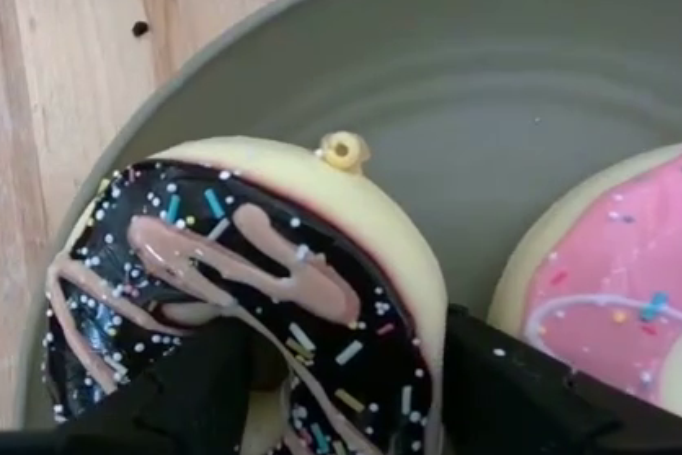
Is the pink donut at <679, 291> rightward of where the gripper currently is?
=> Yes.
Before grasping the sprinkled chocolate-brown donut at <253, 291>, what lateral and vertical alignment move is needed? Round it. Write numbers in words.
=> Left two centimetres / up two centimetres.
